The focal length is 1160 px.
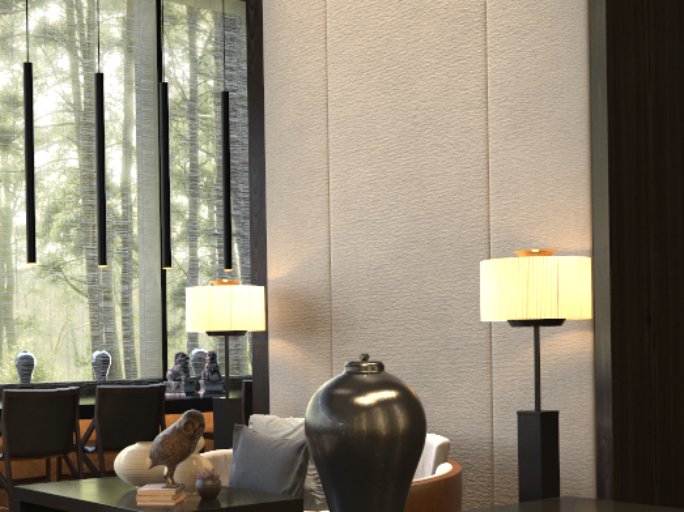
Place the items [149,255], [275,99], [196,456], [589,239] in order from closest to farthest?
[196,456] → [589,239] → [275,99] → [149,255]

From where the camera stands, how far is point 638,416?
422cm

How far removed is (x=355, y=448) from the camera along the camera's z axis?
9.16ft

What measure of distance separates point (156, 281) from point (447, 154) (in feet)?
15.8

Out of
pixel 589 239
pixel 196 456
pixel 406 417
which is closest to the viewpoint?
pixel 406 417

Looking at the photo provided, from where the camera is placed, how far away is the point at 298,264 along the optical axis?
550cm

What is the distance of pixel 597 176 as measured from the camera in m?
4.24

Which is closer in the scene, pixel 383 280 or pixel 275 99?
pixel 383 280

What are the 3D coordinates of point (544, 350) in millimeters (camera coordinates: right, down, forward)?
(755, 357, 4378)

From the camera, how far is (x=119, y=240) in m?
23.8

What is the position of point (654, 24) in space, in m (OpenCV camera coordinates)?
(1.14, -0.84, 4.41)

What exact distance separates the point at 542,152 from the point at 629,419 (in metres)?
1.04

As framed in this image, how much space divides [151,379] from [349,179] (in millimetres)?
4354

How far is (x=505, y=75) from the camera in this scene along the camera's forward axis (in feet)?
15.0

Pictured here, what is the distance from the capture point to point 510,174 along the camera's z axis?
4.55m

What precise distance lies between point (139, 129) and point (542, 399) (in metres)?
5.57

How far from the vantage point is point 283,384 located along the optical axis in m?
5.56

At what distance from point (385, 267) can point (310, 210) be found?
578 mm

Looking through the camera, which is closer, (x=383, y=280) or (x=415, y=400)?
(x=415, y=400)

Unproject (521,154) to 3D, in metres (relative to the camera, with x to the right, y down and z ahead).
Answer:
(0.68, -0.38, 4.51)

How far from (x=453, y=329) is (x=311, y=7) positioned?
174 centimetres

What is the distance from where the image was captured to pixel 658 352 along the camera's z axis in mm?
4314

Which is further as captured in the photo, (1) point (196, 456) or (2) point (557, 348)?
(2) point (557, 348)
